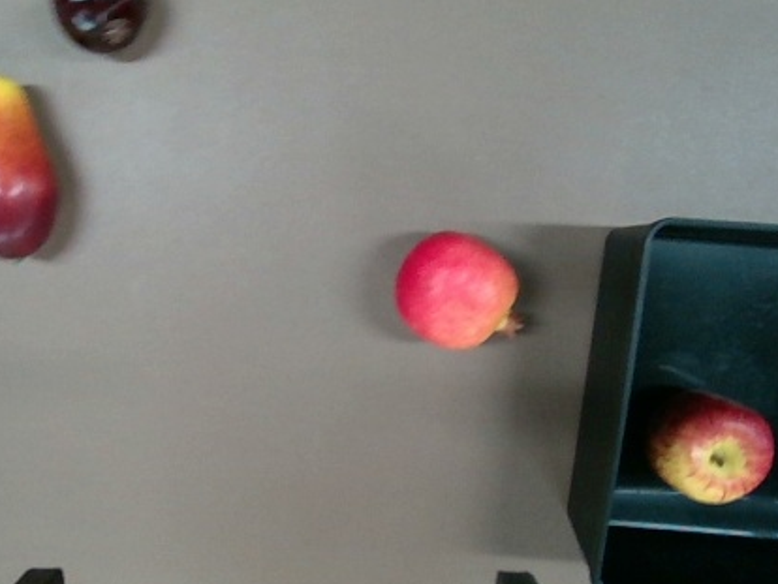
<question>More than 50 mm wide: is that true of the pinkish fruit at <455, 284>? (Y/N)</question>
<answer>Y</answer>
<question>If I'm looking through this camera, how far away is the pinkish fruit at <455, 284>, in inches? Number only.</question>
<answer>17.8</answer>
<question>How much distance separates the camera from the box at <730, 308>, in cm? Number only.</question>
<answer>51.2</answer>
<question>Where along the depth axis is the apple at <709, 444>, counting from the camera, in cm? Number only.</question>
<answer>46.3</answer>
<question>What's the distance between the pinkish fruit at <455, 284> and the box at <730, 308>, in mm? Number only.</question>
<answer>214</answer>
